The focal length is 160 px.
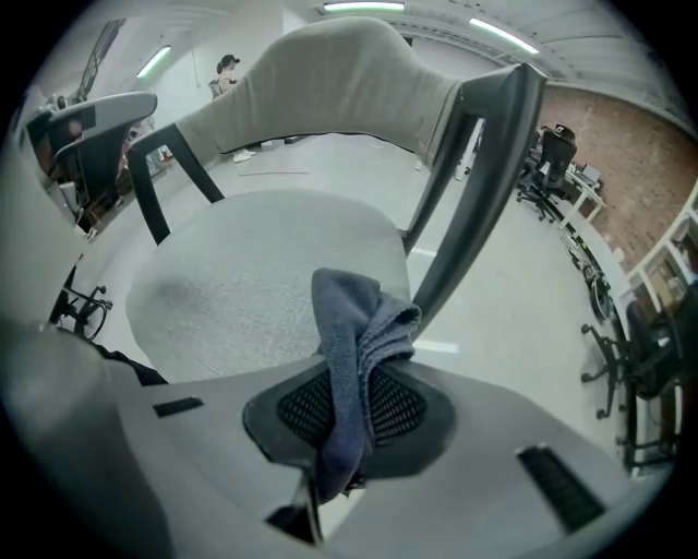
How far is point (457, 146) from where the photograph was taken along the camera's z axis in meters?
0.12

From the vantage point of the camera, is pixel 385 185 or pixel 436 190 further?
pixel 385 185

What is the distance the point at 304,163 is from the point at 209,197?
1730 millimetres

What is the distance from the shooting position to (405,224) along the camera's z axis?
3.203 ft

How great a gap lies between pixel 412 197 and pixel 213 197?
4.156ft

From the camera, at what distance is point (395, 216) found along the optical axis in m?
1.03

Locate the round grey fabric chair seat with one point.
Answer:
(250, 289)

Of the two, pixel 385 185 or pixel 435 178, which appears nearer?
pixel 435 178

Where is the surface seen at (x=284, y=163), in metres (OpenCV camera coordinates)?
(-0.833, -1.319, 1.641)

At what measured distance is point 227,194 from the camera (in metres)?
1.23

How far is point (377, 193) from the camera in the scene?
119.7 centimetres

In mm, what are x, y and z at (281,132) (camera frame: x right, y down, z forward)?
(-160, -313, 277)

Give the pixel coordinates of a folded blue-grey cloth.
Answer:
(351, 372)

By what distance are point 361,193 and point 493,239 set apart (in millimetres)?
1048

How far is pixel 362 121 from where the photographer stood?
0.23m

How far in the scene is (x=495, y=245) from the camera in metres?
0.93

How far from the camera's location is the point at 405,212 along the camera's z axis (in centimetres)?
105.9

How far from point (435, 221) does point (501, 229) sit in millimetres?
648
